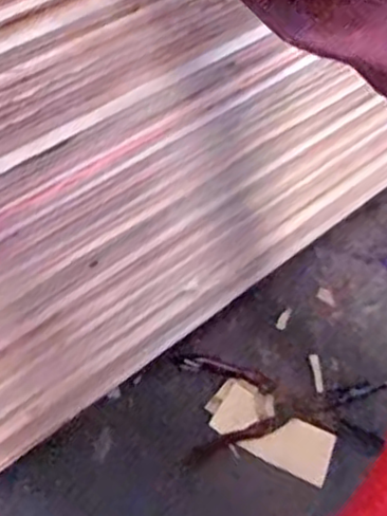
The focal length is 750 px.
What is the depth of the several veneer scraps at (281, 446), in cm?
87.9
